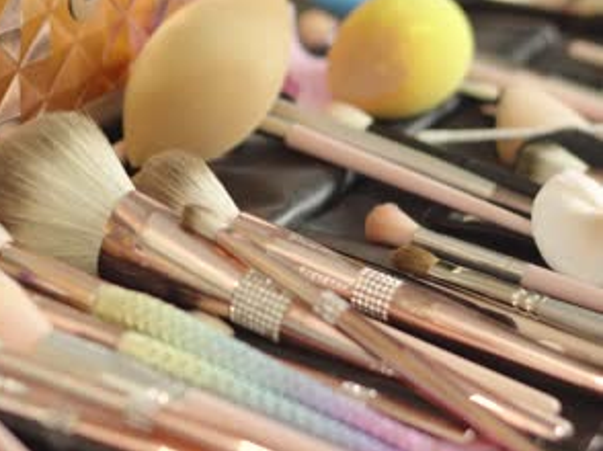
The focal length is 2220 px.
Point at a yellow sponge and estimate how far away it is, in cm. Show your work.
Position in the image: (400, 52)
Edges: (333, 93), (464, 15)
Span in pixels = sqrt((464 - 333)^2 + (93 - 15)^2) = 152 px
Physical span ≈ 4.4 cm
Distance = focal length * physical span / span in pixels = 2220 * 4.4 / 152 = 64.3 cm
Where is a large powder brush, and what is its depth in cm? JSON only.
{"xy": [130, 232], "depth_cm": 52.4}
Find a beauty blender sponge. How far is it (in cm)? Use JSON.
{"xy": [208, 74], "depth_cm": 59.3}
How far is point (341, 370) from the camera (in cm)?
50.9
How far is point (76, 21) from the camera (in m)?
0.598
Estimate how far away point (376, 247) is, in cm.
57.2
